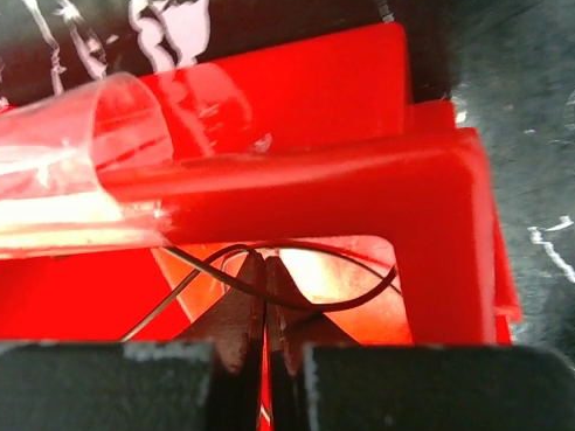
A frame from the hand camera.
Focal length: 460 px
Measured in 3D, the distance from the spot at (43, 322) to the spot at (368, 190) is 12 centimetres.
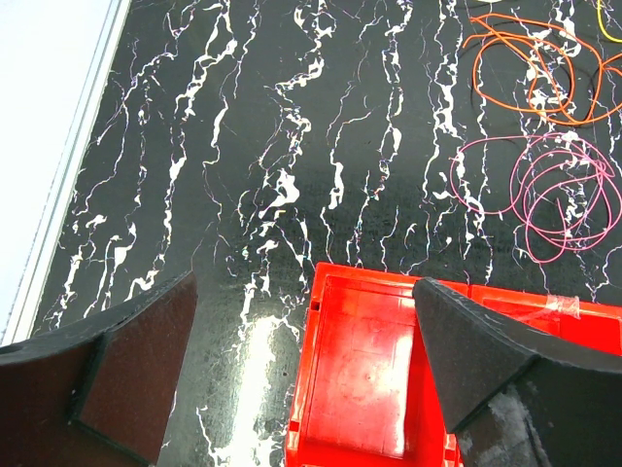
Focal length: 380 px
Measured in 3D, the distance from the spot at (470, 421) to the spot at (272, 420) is 29 centimetres.
